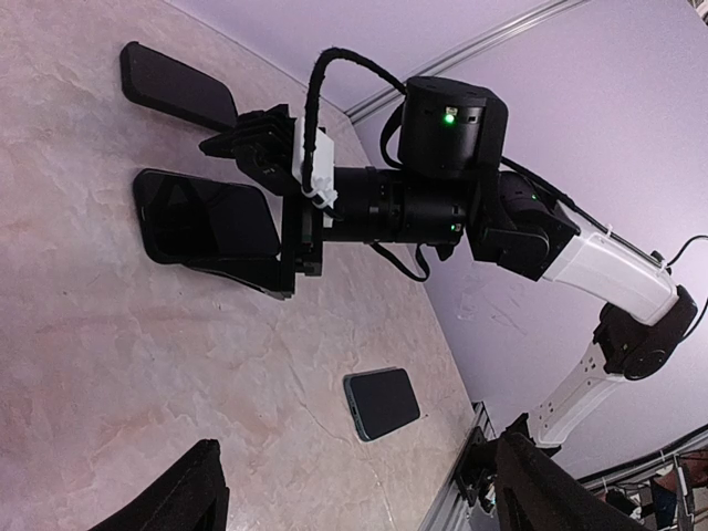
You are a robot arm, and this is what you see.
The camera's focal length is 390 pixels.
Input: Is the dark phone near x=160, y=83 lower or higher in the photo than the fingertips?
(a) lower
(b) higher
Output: b
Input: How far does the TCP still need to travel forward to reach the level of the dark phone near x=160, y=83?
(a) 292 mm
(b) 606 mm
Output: a
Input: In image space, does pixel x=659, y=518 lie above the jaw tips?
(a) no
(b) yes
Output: a
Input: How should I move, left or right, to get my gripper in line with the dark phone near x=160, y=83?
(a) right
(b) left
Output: b
